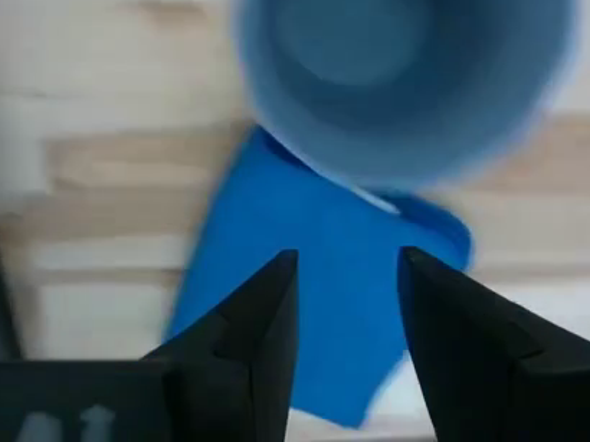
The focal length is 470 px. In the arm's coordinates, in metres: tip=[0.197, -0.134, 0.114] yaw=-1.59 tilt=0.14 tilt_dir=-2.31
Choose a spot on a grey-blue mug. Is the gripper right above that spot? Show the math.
Grey-blue mug: at (406, 46)
Spot straight below the gripper: (297, 115)
Gap right in the picture ≈ 0.048 m
Gap up in the picture ≈ 0.032 m
Picture right, in the arm's axes = (cos(yaw), sin(yaw)) = (cos(-1.59), sin(-1.59)) = (-0.019, -1.000)
Picture up, in the arm's axes = (-sin(yaw), cos(yaw)) = (1.000, -0.019)
Move = gap right × picture right + gap up × picture up = 0.048 × (-0.019, -1.000) + 0.032 × (1.000, -0.019) = (0.031, -0.049) m
New position = tip + move = (0.197, -0.134) + (0.031, -0.049) = (0.228, -0.183) m
Distance to move = √(0.031² + (-0.049)²) = 0.058 m
Lined up (within 0.02 m)? 0.058 ≥ 0.02, so no
